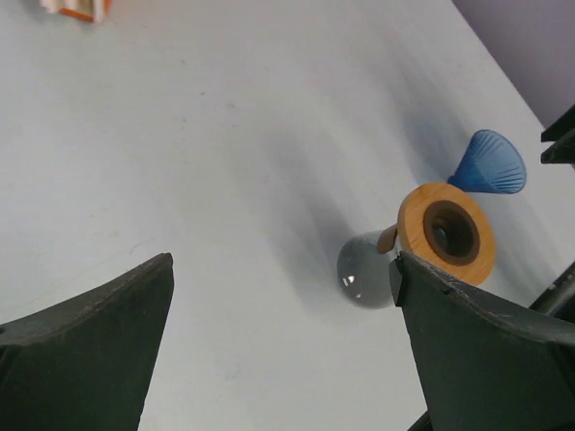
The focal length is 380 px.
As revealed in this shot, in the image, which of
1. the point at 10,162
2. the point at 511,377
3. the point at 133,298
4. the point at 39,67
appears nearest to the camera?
the point at 511,377

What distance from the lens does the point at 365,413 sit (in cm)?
39.7

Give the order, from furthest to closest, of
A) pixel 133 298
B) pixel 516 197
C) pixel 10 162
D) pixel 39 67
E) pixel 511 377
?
pixel 516 197
pixel 39 67
pixel 10 162
pixel 133 298
pixel 511 377

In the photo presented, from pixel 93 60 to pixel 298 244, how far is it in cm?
31.7

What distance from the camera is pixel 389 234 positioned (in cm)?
37.0

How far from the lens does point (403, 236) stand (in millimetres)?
322

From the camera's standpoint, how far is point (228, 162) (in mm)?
446

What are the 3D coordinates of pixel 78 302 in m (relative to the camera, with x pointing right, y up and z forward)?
(-0.053, -0.022, 0.096)

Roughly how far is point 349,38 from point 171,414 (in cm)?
56.9

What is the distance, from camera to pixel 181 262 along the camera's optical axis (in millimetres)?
386

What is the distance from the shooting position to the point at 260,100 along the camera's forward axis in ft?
1.624

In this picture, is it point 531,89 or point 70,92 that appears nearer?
point 70,92

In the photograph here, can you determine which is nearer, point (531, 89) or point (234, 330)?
point (234, 330)

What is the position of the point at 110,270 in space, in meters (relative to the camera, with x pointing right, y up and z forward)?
(-0.170, -0.052, 0.361)

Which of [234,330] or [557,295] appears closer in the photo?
[234,330]

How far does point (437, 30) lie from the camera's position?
0.692 m

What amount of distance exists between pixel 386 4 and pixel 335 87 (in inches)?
9.62

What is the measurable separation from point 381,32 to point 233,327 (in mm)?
535

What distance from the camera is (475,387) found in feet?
0.288

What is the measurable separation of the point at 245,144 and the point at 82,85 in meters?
0.191

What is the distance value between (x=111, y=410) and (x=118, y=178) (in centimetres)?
33.7

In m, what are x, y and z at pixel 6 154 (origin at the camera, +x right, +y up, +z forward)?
(-0.274, 0.060, 0.365)

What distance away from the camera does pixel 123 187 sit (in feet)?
1.288
